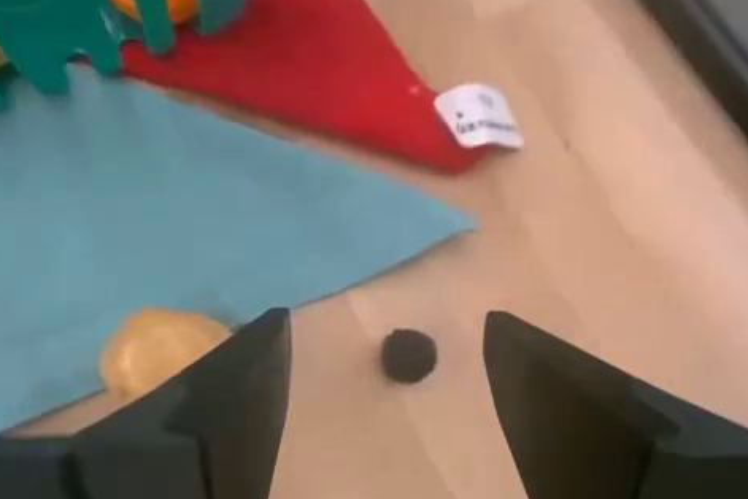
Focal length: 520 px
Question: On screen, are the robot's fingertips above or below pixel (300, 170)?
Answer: below

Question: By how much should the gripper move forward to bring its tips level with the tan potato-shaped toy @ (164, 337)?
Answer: 6.7 cm

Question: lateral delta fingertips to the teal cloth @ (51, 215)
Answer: 13.9 cm to the left

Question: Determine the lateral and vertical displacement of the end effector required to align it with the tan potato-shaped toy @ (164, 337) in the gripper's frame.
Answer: 7.6 cm to the left, 3.8 cm down

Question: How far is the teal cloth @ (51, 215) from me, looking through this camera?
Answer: 22.4 cm

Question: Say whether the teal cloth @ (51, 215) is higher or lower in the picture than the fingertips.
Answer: higher

